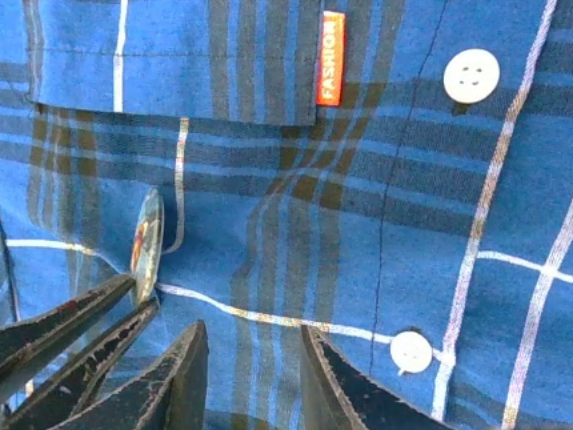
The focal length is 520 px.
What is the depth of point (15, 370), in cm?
13.7
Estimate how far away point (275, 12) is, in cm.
14.8
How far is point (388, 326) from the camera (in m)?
0.168
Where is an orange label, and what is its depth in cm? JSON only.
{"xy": [331, 57], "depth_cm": 15.3}
